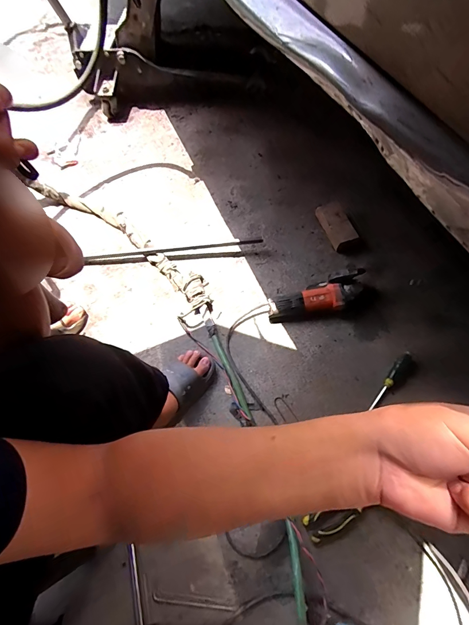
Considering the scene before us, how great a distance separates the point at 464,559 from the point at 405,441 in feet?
2.410

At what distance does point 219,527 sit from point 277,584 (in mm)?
579

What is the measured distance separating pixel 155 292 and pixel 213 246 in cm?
22.7

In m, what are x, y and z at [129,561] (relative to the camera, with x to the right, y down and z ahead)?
(-0.228, 0.539, 0.706)

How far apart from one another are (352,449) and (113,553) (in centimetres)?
72.0

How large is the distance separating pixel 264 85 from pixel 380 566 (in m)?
1.470

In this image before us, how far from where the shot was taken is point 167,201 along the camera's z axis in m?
1.075

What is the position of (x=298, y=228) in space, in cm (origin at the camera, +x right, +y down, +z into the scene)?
(20.3, -26.6, 102.2)

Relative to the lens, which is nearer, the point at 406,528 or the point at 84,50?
the point at 406,528

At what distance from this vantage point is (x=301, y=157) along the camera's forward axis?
43.36 inches

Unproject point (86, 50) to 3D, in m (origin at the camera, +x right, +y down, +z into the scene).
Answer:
(-0.504, -0.897, 1.099)

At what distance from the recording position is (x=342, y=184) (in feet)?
3.419

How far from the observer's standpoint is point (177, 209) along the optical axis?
1068 mm

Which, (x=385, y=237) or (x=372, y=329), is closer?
(x=372, y=329)

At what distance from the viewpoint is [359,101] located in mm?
270

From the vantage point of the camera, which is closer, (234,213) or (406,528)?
(406,528)

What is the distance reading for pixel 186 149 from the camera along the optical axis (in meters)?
1.185

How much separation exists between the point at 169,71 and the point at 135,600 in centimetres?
152.0

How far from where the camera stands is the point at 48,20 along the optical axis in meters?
1.400

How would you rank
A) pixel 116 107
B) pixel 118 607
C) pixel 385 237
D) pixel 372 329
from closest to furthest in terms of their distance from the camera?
1. pixel 118 607
2. pixel 372 329
3. pixel 385 237
4. pixel 116 107

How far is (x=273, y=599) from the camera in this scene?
663mm

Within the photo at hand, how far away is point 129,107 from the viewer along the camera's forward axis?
48.26 inches

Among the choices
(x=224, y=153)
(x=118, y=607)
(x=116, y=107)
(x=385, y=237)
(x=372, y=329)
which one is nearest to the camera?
(x=118, y=607)
